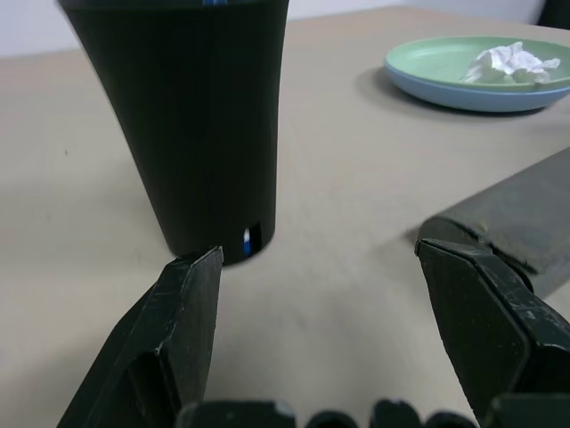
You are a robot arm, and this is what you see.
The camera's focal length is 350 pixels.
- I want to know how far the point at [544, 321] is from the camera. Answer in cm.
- approx. 6.2cm
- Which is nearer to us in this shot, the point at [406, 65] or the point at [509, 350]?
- the point at [509, 350]
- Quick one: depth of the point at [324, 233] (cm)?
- approx. 19.0cm
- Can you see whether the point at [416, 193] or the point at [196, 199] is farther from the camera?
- the point at [416, 193]
